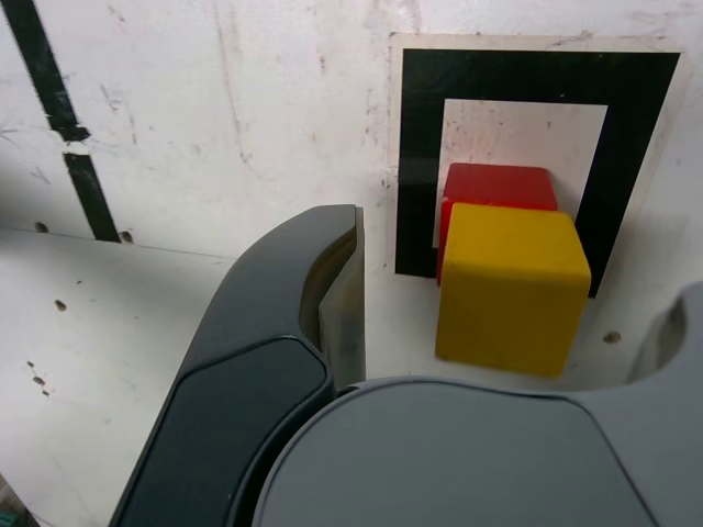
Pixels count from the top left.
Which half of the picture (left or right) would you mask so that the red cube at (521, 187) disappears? right
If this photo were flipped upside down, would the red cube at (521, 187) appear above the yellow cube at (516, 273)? no
